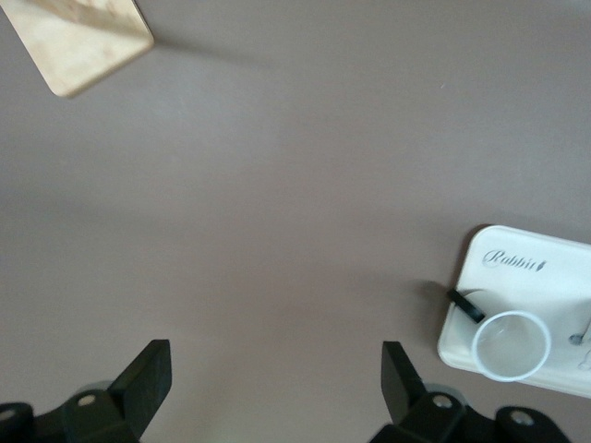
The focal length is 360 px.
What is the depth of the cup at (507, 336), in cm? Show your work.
Real span ≈ 12.0 cm
Edge pixels: (487, 291), (525, 377)
Span in the image = √((525 - 487)² + (377 - 291)²) = 94 px
Depth = focal length × real span / span in the image = 360 × 12.0 / 94 = 46.0 cm
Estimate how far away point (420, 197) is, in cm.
50.3
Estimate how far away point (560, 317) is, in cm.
52.4
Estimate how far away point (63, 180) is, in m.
0.521
